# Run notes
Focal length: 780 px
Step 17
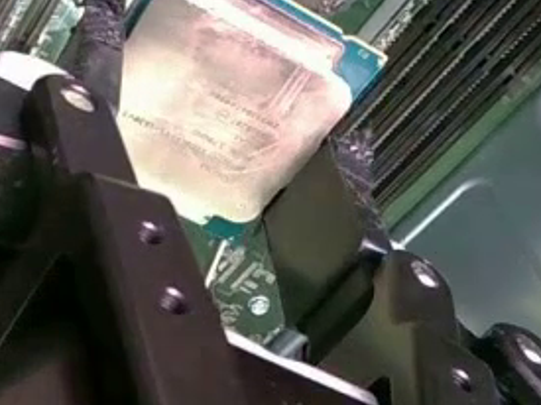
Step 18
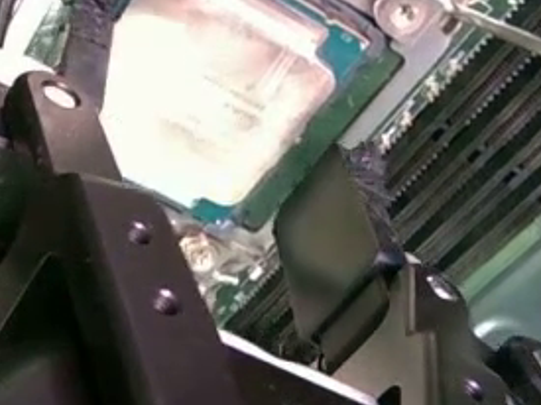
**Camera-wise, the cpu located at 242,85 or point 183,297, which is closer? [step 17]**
point 183,297

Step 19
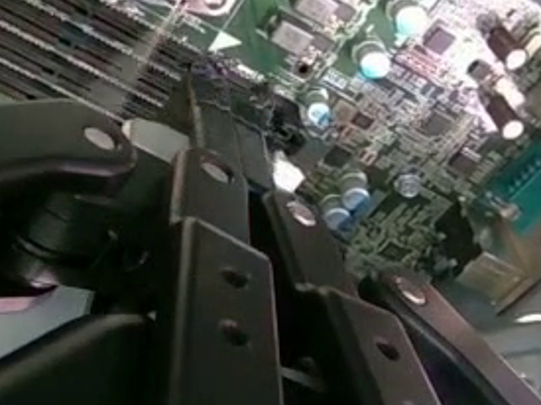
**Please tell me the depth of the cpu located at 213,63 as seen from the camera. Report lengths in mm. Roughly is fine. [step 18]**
147

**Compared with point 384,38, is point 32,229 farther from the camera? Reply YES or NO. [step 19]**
NO

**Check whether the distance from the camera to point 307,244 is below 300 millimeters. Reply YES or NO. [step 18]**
YES

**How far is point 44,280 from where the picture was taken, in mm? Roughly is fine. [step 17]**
87

